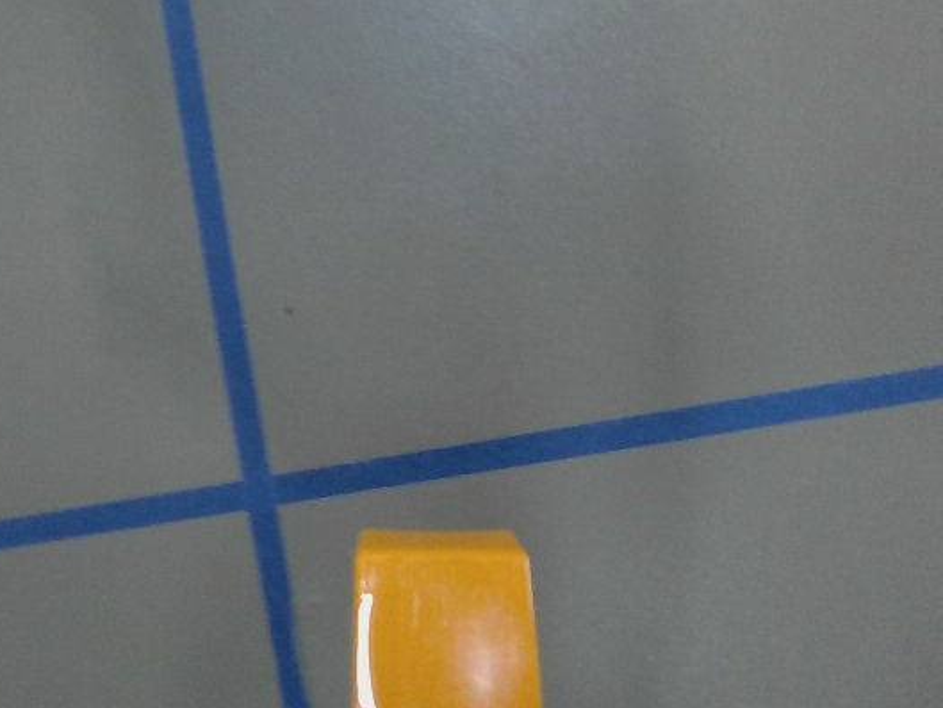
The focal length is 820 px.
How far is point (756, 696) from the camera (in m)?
0.254
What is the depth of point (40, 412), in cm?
28.3
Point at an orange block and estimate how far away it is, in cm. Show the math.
Pixel: (446, 646)
Opposite edges: (355, 649), (537, 649)
Size in pixels = 537 - 355 = 182 px
True size ~ 3.1 cm
Depth = focal length * true size / size in pixels = 820 * 3.1 / 182 = 14.0 cm
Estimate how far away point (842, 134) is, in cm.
25.3
